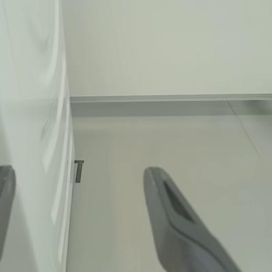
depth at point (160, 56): 85.4 centimeters
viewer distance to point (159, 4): 78.1 centimeters
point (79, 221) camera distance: 64.5 centimeters
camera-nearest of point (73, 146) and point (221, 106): point (73, 146)
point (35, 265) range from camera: 32.9 centimeters
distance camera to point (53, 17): 47.9 centimeters
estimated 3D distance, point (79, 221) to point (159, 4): 51.5 centimeters
